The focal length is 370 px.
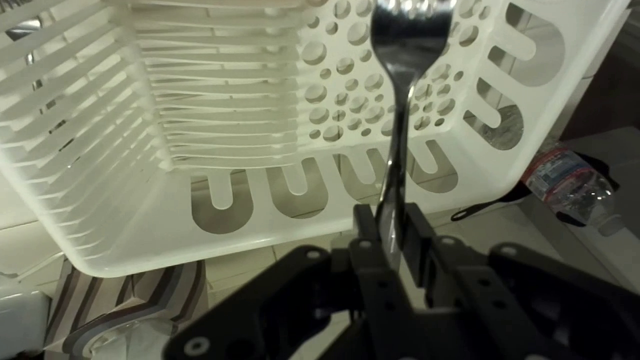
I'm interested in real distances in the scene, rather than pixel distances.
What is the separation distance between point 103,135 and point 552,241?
722 mm

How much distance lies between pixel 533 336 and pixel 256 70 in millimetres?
314

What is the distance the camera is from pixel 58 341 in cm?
36.2

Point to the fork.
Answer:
(407, 45)

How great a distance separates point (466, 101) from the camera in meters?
0.45

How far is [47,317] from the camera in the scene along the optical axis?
50.7 cm

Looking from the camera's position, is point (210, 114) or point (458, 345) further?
point (210, 114)

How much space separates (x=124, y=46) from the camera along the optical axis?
296 millimetres

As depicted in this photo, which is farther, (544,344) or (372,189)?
(372,189)

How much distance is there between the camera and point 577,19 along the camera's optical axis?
0.30 m

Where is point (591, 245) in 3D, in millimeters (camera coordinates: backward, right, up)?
(-658, 482, -113)

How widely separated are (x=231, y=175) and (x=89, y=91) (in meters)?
0.17

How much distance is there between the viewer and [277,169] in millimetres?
418

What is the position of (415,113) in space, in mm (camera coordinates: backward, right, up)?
(-449, 113, 85)

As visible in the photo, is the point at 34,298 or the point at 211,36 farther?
the point at 34,298

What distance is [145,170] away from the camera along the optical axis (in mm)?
364

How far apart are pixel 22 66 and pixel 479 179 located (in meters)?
0.43

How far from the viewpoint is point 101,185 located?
304 millimetres
